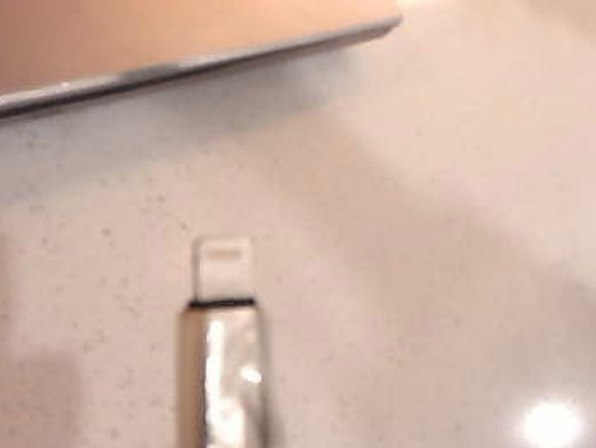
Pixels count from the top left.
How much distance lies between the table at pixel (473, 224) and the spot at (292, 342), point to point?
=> 11.4 cm
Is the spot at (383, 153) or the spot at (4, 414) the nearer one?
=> the spot at (4, 414)
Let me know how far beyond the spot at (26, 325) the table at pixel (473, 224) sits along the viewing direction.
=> 12.5 cm
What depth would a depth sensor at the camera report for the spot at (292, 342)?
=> 22.5 cm
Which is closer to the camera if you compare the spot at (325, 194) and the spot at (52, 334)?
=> the spot at (52, 334)
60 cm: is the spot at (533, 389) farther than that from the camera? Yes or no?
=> no
